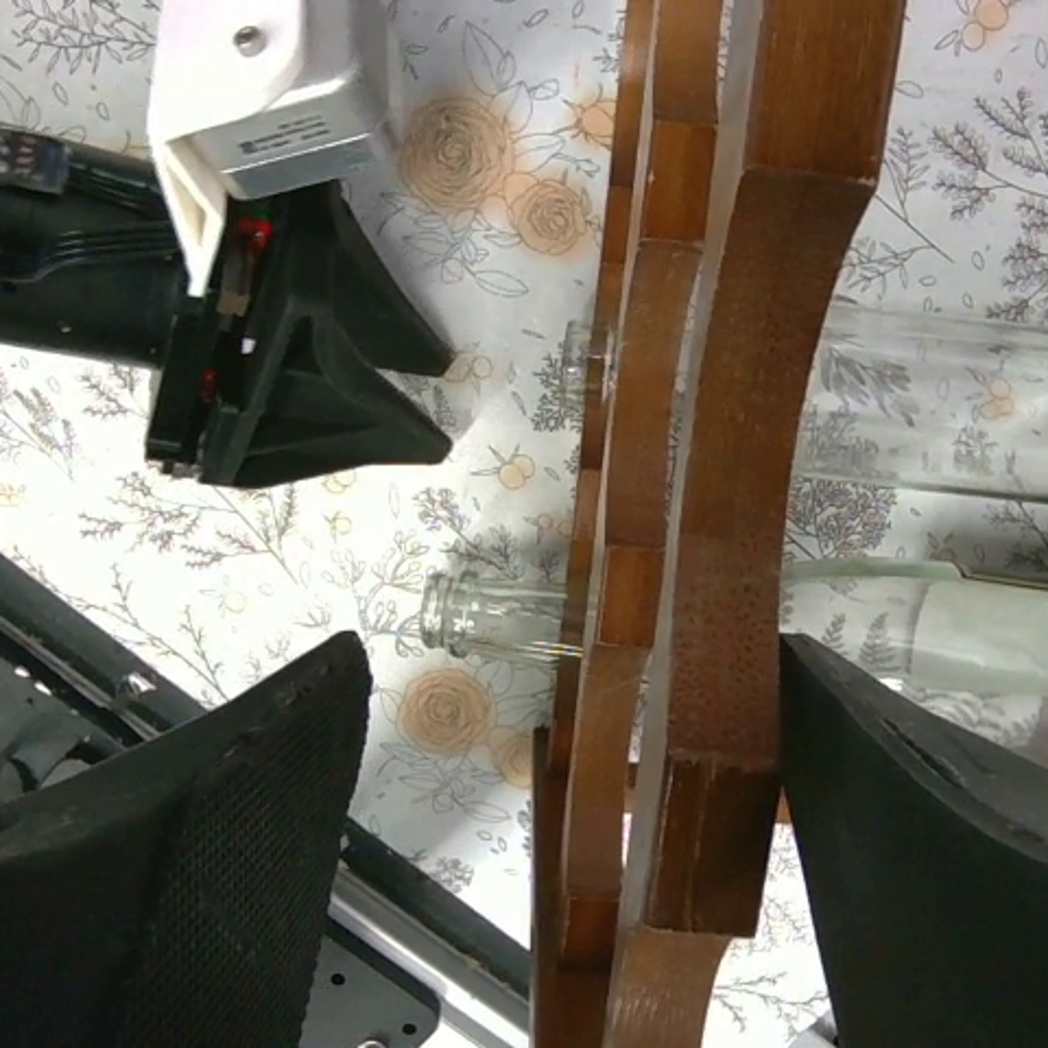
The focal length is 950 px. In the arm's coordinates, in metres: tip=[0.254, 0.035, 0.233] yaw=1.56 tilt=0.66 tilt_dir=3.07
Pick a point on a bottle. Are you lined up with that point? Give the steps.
Bottle: pixel (1007, 649)
Going straight down, the gripper lands at: (552, 457)
Offset right in the picture ≈ 0.166 m
Offset up in the picture ≈ -0.066 m
Picture right, in the arm's axes = (cos(yaw), sin(yaw)) = (cos(1.56), sin(1.56)) = (0.011, 1.000)
Picture up, in the arm's axes = (-sin(yaw), cos(yaw)) = (-1.000, 0.011)
Move = offset right · picture right + offset up · picture up = 0.166 · (0.011, 1.000) + (-0.066) · (-1.000, 0.011) = (0.068, 0.165) m
Target = tip + move = (0.254, 0.035) + (0.068, 0.165) = (0.322, 0.200) m
Length of the move = √(0.068² + 0.165²) = 0.178 m
Lined up (within 0.02 m)? 0.178 ≥ 0.02, so no
